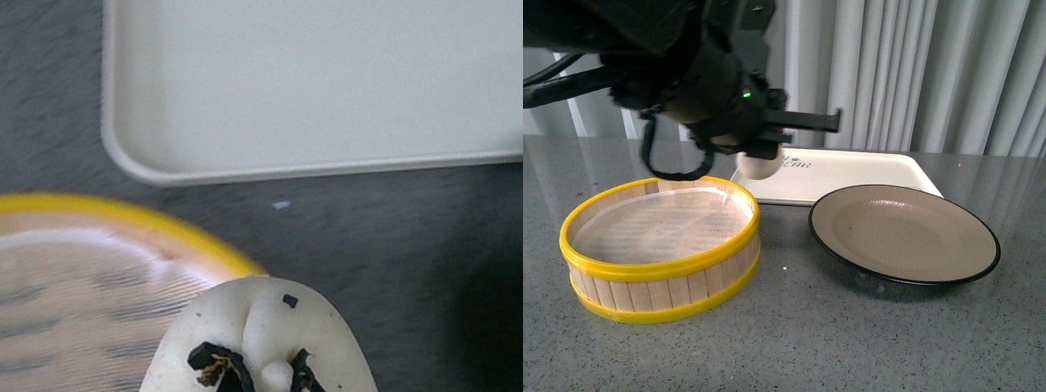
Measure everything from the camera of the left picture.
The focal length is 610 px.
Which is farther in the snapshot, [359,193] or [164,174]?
[359,193]

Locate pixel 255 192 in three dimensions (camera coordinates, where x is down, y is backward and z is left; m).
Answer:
(-0.001, -0.276, 0.003)

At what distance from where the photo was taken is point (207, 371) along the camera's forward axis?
0.318 feet

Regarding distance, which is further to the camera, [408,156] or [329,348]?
[408,156]

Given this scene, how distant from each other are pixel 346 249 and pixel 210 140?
0.076m

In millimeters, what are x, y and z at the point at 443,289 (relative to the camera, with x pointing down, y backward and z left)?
(39, -257, -75)

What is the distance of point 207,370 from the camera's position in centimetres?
9.7

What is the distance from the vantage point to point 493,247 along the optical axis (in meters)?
0.270

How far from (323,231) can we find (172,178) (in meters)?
0.069

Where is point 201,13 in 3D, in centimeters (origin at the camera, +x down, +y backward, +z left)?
(-9.2, -31.7, 3.1)

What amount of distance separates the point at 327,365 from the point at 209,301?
2.3cm

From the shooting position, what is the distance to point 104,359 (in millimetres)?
210

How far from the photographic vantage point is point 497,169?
0.295m

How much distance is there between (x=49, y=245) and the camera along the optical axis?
0.221 m

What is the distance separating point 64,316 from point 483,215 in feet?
0.607

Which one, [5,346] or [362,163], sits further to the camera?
[362,163]

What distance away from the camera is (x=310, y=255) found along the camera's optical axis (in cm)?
26.0

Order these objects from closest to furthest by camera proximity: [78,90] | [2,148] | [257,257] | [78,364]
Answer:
[78,364] < [257,257] < [2,148] < [78,90]

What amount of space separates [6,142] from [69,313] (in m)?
0.107

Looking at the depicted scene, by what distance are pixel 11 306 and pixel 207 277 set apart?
0.246 feet

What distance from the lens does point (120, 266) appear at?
0.220 m

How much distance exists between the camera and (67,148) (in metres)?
0.282

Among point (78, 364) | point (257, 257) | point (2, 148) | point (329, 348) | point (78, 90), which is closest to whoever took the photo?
point (329, 348)
